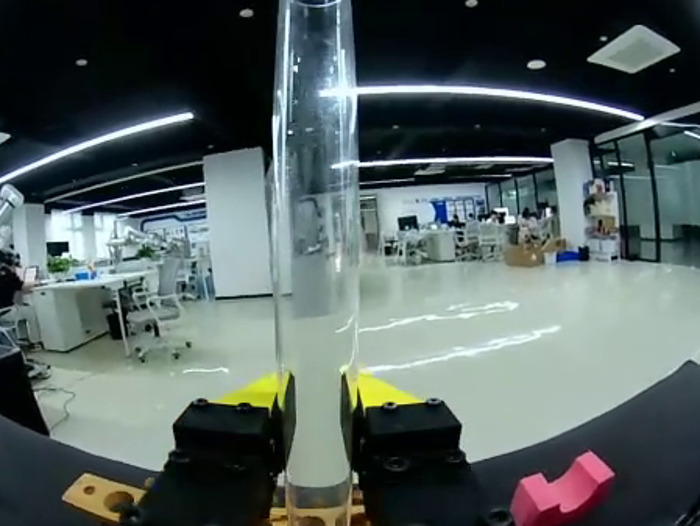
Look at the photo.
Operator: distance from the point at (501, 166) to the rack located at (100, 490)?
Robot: ~21.5 feet
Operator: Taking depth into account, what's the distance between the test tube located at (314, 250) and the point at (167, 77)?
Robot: ~11.1 feet
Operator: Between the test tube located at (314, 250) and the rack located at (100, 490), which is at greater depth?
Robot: The rack
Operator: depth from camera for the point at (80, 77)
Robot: ~6.1 feet
